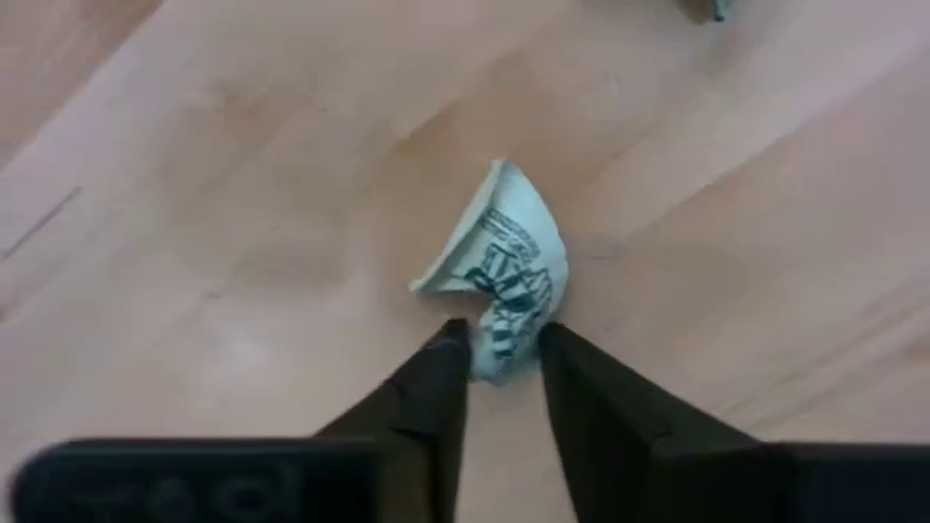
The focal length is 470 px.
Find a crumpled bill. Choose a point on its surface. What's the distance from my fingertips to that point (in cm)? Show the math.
Where the fingertips would meet: at (511, 347), depth ≈ 11.0 cm
Crumpled bill: at (502, 276), depth ≈ 9.4 cm
Forward = object depth - fingertip depth = 9.4 - 11.0 = -1.6 cm
Right of the fingertips ≈ -0.3 cm
Down from the fingertips ≈ -1.7 cm
Straight-line distance = sqrt(forward^2 + right^2 + down^2) = sqrt((-1.6)^2 + (-0.3)^2 + (-1.7)^2) = 2.4 cm
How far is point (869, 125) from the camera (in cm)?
9.3
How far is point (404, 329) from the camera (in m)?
0.11
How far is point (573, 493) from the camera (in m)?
0.09
